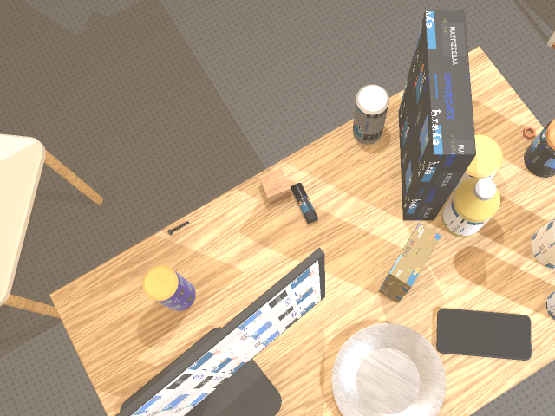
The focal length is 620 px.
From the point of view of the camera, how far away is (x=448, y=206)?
979 mm

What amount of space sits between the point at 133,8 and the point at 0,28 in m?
0.480

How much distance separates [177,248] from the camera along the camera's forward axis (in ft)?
3.486

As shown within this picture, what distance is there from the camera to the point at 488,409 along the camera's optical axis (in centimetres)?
176.1

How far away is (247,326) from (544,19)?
1.904 m

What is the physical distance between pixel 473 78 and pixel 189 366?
0.780 metres

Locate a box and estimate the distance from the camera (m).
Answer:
(409, 263), 0.850 m

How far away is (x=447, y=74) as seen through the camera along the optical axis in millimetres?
774

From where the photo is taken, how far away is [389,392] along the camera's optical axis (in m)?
0.966

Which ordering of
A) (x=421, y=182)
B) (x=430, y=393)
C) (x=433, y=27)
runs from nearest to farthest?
1. (x=433, y=27)
2. (x=421, y=182)
3. (x=430, y=393)

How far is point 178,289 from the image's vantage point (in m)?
0.919

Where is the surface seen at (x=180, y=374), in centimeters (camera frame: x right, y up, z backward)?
(-9.4, -16.2, -60.1)

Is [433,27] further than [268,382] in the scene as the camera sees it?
No

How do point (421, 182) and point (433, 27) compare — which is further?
point (421, 182)

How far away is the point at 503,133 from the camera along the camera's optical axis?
1.075m

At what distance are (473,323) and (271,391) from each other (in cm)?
34.2

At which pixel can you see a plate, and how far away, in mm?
[388, 373], 973 mm

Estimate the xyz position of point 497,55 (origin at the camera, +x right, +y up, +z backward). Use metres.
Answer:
(0.751, 0.523, -2.071)

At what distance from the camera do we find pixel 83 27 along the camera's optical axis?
222.2 cm
